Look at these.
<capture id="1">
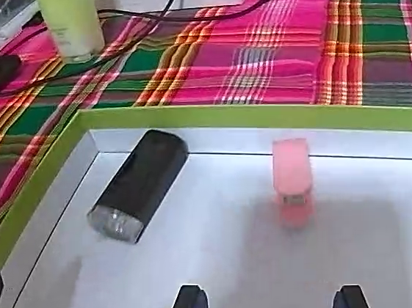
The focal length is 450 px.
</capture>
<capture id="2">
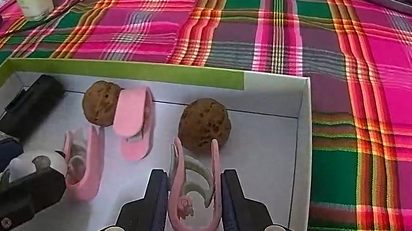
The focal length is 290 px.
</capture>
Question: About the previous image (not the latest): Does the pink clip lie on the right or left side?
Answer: right

